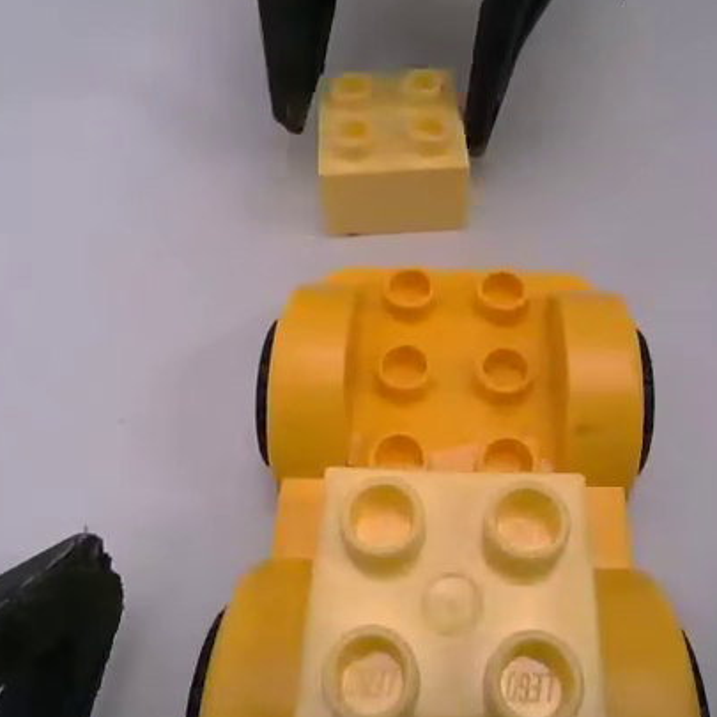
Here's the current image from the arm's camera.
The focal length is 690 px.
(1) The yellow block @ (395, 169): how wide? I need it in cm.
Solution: 3.2 centimetres
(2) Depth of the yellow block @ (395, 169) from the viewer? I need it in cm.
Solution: 14.6 centimetres
